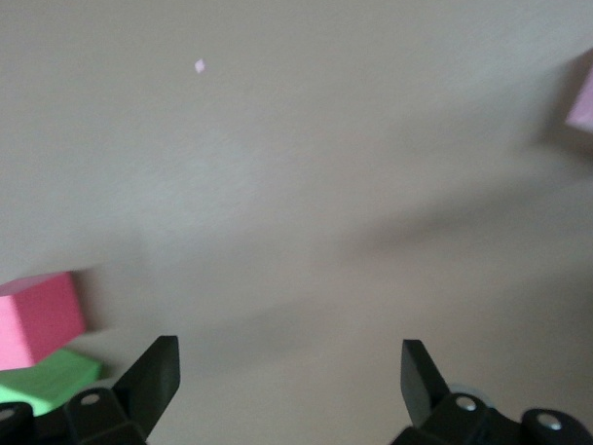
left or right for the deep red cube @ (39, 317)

left

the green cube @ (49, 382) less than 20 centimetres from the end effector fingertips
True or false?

false

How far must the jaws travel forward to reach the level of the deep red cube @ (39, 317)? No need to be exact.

6 inches

